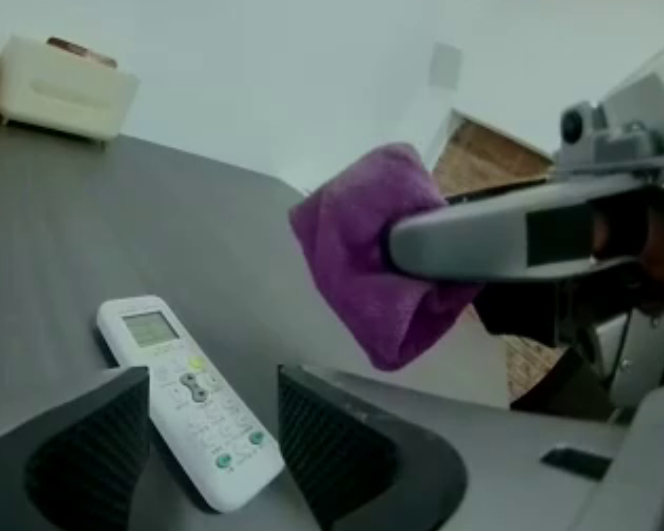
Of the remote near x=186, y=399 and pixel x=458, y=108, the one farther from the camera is pixel x=458, y=108.
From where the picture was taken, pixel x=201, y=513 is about 4.9 inches away.
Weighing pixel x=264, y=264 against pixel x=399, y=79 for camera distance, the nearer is pixel x=264, y=264.
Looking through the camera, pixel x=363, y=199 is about 5.3 inches away.
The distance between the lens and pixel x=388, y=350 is 5.4 inches.
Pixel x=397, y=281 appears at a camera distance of 5.3 inches.
